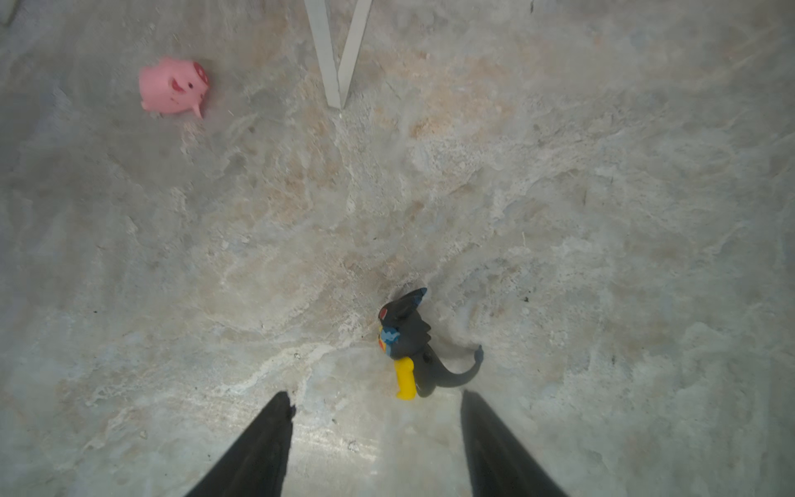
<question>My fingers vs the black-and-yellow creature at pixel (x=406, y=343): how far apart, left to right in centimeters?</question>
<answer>Right 1.6 cm</answer>
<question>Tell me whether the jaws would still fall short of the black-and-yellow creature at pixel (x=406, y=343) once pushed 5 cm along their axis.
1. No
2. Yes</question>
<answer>2.</answer>
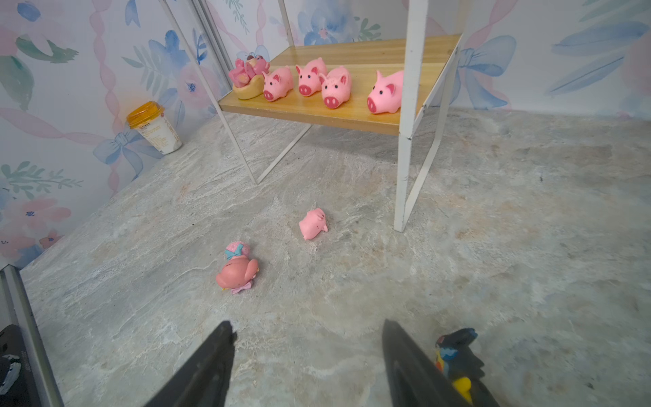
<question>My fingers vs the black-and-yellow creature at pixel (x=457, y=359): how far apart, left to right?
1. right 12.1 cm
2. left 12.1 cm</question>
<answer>1.</answer>
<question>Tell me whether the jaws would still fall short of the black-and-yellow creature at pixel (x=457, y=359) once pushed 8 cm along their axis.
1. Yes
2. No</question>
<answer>2.</answer>
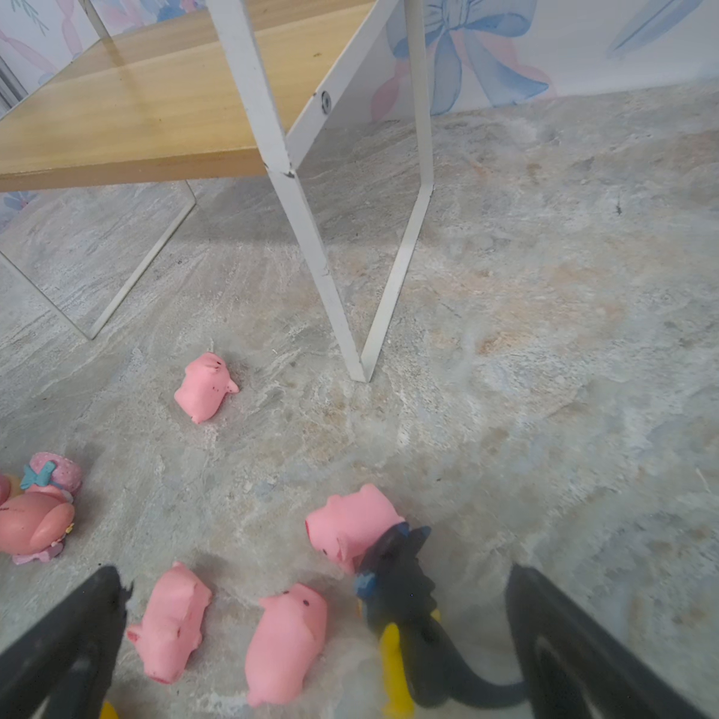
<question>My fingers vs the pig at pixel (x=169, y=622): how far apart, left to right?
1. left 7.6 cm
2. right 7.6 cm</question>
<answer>1.</answer>
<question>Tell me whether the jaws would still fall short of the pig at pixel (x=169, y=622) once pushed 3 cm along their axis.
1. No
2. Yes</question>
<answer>2.</answer>
